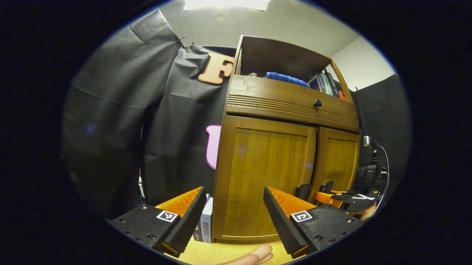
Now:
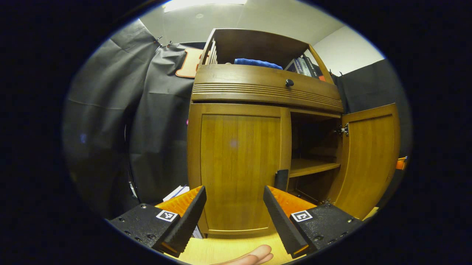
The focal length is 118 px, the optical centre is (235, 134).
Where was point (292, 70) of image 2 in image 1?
[314, 85]
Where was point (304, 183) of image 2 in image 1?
hidden
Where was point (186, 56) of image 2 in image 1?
[209, 61]
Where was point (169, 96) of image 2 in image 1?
[191, 101]
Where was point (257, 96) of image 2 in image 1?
[288, 115]
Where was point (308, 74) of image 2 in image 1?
[330, 92]
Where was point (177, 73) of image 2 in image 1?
[200, 78]
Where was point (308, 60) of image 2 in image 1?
[330, 77]
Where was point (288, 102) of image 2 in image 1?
[315, 122]
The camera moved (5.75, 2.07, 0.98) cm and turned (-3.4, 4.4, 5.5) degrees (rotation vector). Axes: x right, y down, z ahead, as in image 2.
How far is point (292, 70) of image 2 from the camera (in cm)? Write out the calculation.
Match in image 1: (314, 85)
Lens distortion: too large to triangulate
Estimated depth ≈ 49.9 cm
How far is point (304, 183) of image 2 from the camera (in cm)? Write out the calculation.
Match in image 1: hidden, so can't triangulate
Estimated depth ≈ 57.4 cm
